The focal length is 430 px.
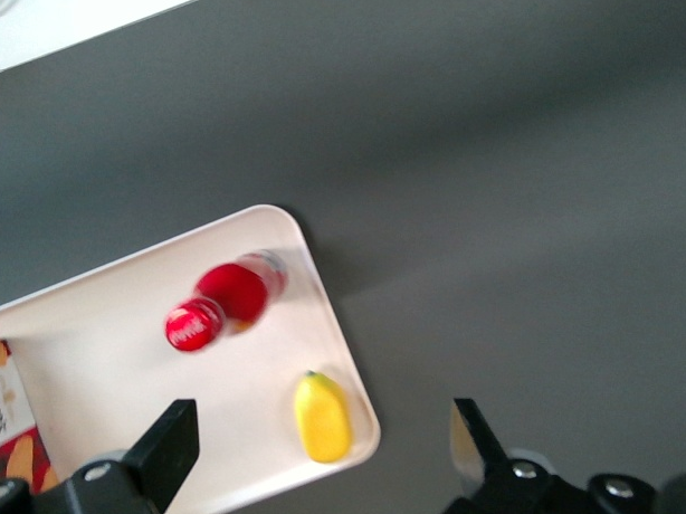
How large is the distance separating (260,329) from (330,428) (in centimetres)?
11.0

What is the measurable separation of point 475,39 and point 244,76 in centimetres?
21.2

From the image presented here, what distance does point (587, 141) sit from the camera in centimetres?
39.6

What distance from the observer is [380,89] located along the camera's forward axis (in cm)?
39.0

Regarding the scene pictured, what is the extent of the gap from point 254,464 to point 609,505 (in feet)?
1.300

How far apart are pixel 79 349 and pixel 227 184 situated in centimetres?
21.1

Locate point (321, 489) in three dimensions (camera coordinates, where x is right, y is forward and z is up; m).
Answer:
(-0.022, 0.426, -0.232)

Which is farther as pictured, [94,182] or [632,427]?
[632,427]

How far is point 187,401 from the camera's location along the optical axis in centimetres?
13.8

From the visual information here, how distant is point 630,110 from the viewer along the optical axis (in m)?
0.393

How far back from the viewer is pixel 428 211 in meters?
0.400

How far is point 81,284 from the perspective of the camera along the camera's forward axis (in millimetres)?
402

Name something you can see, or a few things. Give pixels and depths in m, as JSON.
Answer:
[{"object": "red cap", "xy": [193, 323], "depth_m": 0.232}, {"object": "bottle", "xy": [232, 298], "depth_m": 0.271}]

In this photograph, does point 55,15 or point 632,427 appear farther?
point 632,427

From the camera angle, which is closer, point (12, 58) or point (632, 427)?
point (12, 58)

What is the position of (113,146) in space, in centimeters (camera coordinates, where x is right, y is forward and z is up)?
(-20.9, 39.2, 10.0)

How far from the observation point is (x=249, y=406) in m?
0.414

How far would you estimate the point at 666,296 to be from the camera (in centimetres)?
41.1
